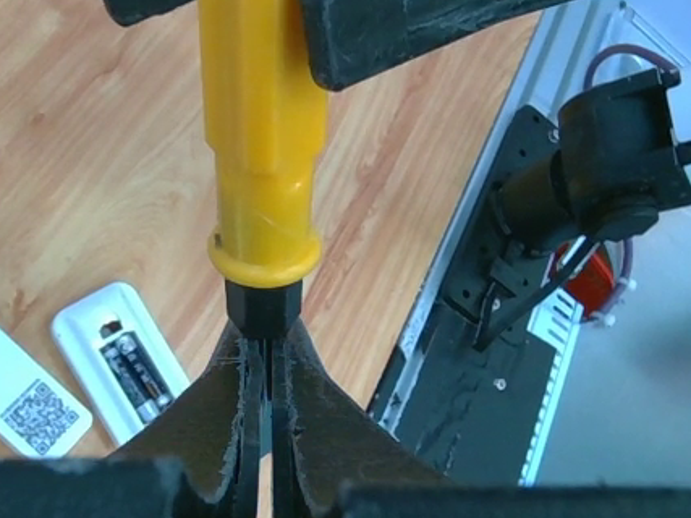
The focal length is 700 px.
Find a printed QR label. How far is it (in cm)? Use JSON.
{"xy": [39, 416], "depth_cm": 33.5}
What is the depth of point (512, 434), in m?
0.468
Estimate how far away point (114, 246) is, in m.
0.399
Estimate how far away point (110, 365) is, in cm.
35.9
